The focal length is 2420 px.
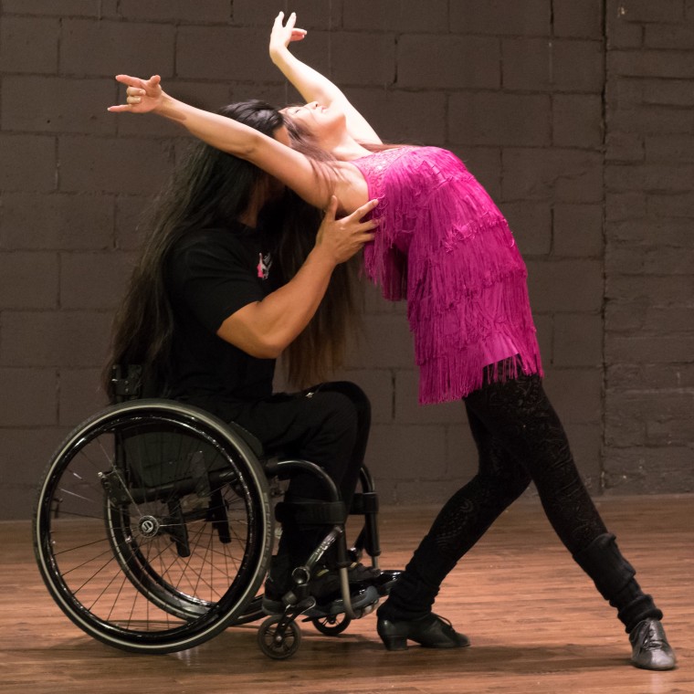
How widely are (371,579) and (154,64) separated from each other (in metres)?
3.75

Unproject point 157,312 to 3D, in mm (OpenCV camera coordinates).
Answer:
(-356, -64, 4551)

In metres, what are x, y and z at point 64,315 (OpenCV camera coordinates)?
(-0.94, -0.11, 8.09)

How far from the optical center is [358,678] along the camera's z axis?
4246mm

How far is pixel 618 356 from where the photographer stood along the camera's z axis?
8883 mm

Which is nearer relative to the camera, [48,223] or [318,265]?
[318,265]

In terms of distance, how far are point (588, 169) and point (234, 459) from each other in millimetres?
4733

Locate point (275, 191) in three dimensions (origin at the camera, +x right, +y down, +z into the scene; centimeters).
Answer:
(-14, -30, 472)

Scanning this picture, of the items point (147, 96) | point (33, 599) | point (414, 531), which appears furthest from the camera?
point (414, 531)

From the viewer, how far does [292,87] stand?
835 centimetres

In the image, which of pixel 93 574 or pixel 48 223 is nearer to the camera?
pixel 93 574

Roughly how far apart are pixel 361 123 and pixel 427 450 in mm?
3533

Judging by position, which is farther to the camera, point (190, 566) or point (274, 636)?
point (190, 566)

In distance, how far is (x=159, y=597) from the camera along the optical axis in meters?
4.94

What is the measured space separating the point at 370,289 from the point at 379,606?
3809 millimetres

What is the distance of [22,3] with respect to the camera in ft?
26.2

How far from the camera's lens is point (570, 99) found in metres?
8.75

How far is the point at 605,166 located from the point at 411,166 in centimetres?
443

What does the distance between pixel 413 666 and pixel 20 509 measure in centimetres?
381

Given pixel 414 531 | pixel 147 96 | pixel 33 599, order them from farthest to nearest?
pixel 414 531 → pixel 33 599 → pixel 147 96

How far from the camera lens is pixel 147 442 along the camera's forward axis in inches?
174

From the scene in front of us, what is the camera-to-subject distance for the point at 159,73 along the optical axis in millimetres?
8227

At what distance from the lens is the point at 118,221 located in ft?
26.8
